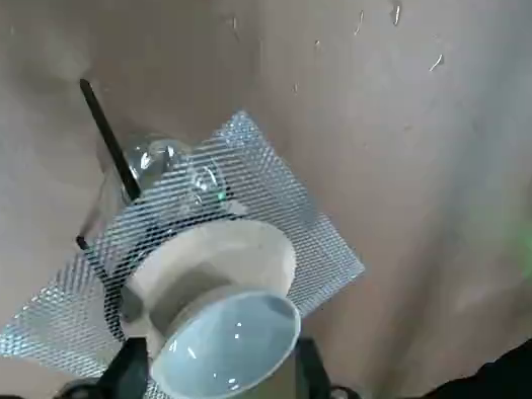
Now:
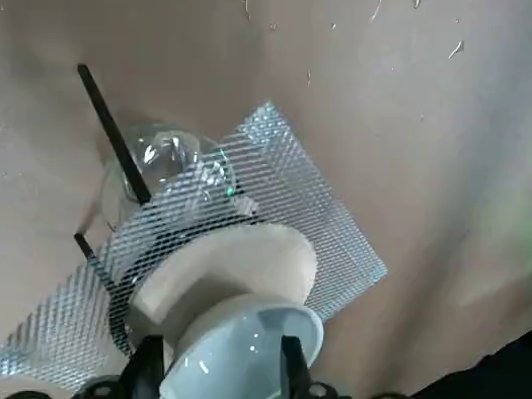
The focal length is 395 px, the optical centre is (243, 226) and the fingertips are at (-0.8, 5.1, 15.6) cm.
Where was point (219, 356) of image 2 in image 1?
[206, 342]
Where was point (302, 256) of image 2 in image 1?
[280, 251]
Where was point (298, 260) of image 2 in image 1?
[277, 255]
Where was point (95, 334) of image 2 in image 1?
[91, 320]
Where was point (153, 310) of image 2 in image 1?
[143, 297]
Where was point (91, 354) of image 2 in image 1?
[88, 339]
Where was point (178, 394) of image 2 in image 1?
[168, 377]
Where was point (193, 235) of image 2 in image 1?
[178, 228]
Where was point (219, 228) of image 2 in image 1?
[202, 222]
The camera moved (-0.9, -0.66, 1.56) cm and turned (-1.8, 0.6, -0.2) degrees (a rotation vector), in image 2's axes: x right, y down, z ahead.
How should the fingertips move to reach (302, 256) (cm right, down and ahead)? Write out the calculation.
Match in image 1: (280, 251)
Lens distortion: small
Corrected for the turn = (280, 251) rotated by (1.8, -0.6, 0.2) degrees = (276, 239)
Shift in x = 276 - 302 = -26 px
Pixels from centre = 276 - 243 = 33 px
Depth = (focal length * move right - pixels from centre * move ahead) / shift = (395 * (-0.9) - 33 * 1.56) / (-26) = (-355.5 - 51.48) / (-26) = -406.98 / (-26) = 15.7 cm
Right of the camera = (x - centre x) * depth / focal length = (302 - 243) * 15.7 / 395 = 2.3 cm
Down from the camera = (y - centre y) * depth / focal length = (256 - 226) * 15.7 / 395 = 1.2 cm
From the fingertips = (right, down, depth) - fingertips = (2.3, 1.2, 15.7) - (-0.8, 5.1, 15.6) = (3.1, -3.9, 0.1) cm
Between the fingers? no
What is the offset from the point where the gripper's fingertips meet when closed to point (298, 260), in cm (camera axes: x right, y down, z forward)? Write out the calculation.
Match in image 1: (277, 255)
Lens distortion: small
Corrected for the turn = (277, 255) rotated by (1.8, -0.6, 0.2) degrees = (273, 243)
Shift in x = 273 - 298 = -25 px
Pixels from centre = 273 - 243 = 30 px
Depth = (focal length * move right - pixels from centre * move ahead) / shift = (395 * (-0.9) - 30 * 1.56) / (-25) = (-355.5 - 46.8) / (-25) = -402.3 / (-25) = 16.1 cm
Right of the camera = (x - centre x) * depth / focal length = (298 - 243) * 16.1 / 395 = 2.2 cm
Down from the camera = (y - centre y) * depth / focal length = (260 - 226) * 16.1 / 395 = 1.4 cm
From the fingertips = (right, down, depth) - fingertips = (2.2, 1.4, 16.1) - (-0.8, 5.1, 15.6) = (3.0, -3.7, 0.5) cm
Between the fingers? no
